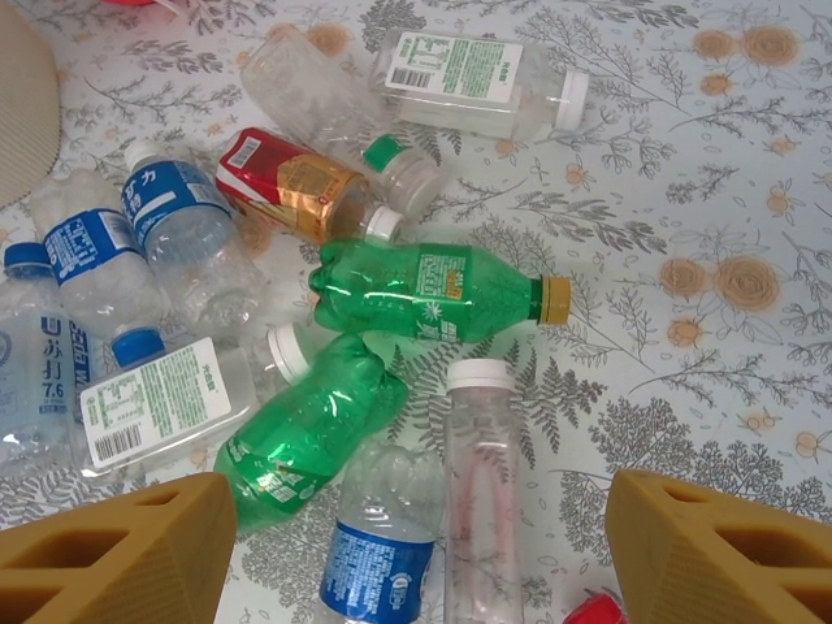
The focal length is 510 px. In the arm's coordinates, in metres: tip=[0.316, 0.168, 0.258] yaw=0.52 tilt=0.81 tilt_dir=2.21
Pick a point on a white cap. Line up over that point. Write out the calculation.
White cap: pixel (469, 373)
Going straight down, the gripper lands at: (465, 495)
Offset right in the picture ~ 0.004 m
Offset up in the picture ~ 0.065 m
Picture right, in the arm's axes = (cos(yaw), sin(yaw)) = (cos(0.52), sin(0.52)) = (0.868, 0.497)
Picture up, in the arm's axes = (-sin(yaw), cos(yaw)) = (-0.497, 0.868)
Move = offset right * picture right + offset up * picture up = 0.004 * (0.868, 0.497) + 0.065 * (-0.497, 0.868) = (-0.029, 0.058) m
Target = tip + move = (0.316, 0.168) + (-0.029, 0.058) = (0.287, 0.226) m
Distance to move = sqrt((-0.029)**2 + 0.058**2) = 0.065 m
Lined up before moving (within 0.02 m)? 0.065 >= 0.02, so no
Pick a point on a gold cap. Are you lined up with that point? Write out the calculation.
Gold cap: pixel (555, 302)
Going straight down, the gripper lands at: (465, 495)
Offset right in the picture ~ 0.056 m
Offset up in the picture ~ 0.108 m
Picture right, in the arm's axes = (cos(yaw), sin(yaw)) = (cos(0.52), sin(0.52)) = (0.868, 0.497)
Picture up, in the arm's axes = (-sin(yaw), cos(yaw)) = (-0.497, 0.868)
Move = offset right * picture right + offset up * picture up = 0.056 * (0.868, 0.497) + 0.108 * (-0.497, 0.868) = (-0.005, 0.122) m
Target = tip + move = (0.316, 0.168) + (-0.005, 0.122) = (0.311, 0.290) m
Distance to move = sqrt((-0.005)**2 + 0.122**2) = 0.122 m
Lined up (within 0.02 m)? 0.122 >= 0.02, so no
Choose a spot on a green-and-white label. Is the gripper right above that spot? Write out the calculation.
Green-and-white label: pixel (172, 395)
Going straight down, the gripper lands at: (465, 495)
Offset right in the picture ~ -0.183 m
Offset up in the picture ~ 0.060 m
Picture right, in the arm's axes = (cos(yaw), sin(yaw)) = (cos(0.52), sin(0.52)) = (0.868, 0.497)
Picture up, in the arm's axes = (-sin(yaw), cos(yaw)) = (-0.497, 0.868)
Move = offset right * picture right + offset up * picture up = -0.183 * (0.868, 0.497) + 0.060 * (-0.497, 0.868) = (-0.189, -0.039) m
Target = tip + move = (0.316, 0.168) + (-0.189, -0.039) = (0.127, 0.129) m
Distance to move = sqrt((-0.189)**2 + (-0.039)**2) = 0.193 m
Lined up (within 0.02 m)? 0.193 >= 0.02, so no
